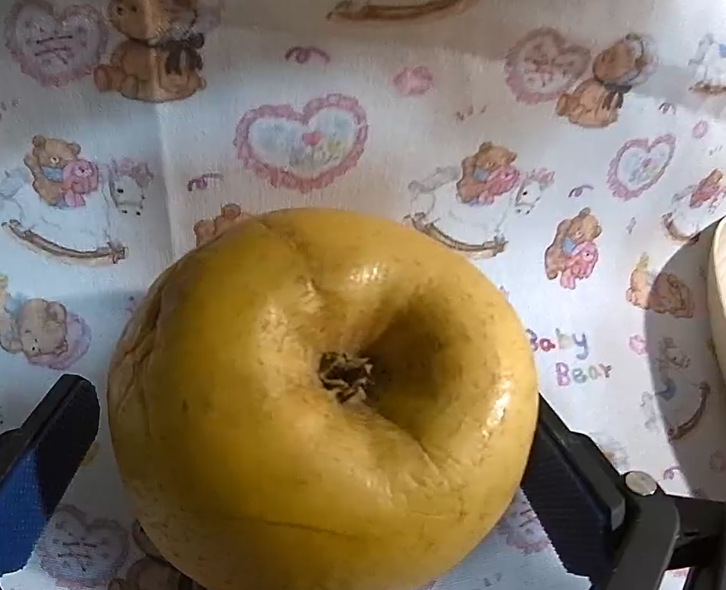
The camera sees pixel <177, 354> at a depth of 2.6 in.
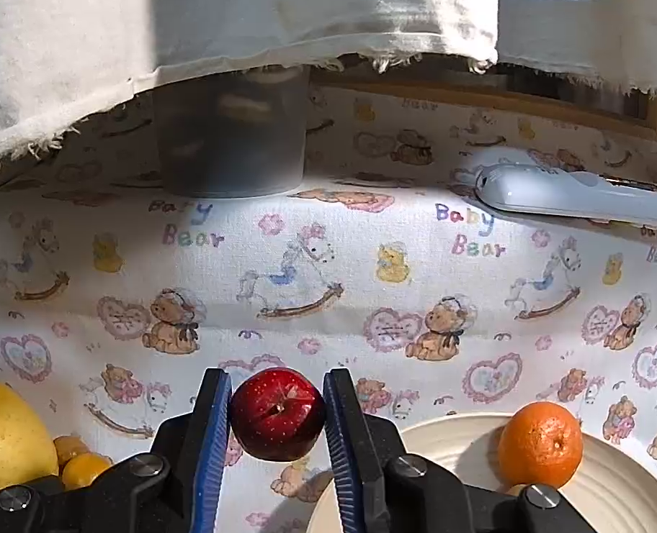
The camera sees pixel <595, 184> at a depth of 7.7 in.
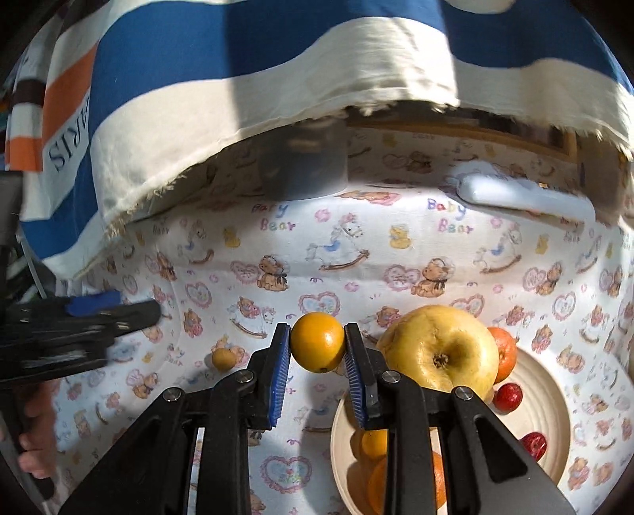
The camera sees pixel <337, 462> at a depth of 4.4 in.
